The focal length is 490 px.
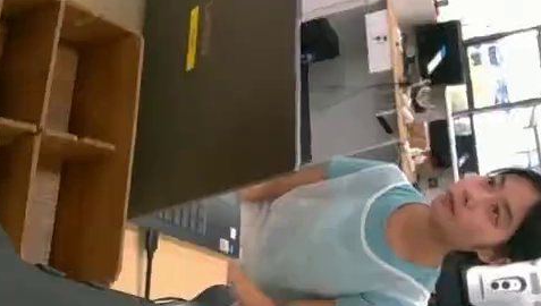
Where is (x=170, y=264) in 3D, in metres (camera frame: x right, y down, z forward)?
(-0.118, 0.134, 0.580)

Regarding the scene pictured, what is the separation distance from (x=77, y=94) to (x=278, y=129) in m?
0.159

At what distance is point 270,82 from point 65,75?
0.159 m

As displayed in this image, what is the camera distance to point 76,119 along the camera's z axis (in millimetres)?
387

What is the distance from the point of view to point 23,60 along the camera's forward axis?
13.75 inches

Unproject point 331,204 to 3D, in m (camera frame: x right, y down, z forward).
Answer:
(0.129, 0.109, 1.016)

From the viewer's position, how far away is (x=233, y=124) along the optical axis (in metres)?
0.417

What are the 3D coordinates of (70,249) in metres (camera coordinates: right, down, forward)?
(-0.138, 0.068, 0.343)

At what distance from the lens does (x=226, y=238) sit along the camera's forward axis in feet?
2.185

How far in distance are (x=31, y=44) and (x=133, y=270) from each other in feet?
0.851

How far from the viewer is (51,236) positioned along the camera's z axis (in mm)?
359

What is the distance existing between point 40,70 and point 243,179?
16.2cm

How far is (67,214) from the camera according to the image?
35.8cm

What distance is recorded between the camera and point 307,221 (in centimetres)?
102.1

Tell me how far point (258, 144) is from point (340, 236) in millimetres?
631

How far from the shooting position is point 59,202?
1.202 ft

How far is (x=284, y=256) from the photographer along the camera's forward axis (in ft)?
3.387

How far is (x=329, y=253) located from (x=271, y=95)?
653 millimetres
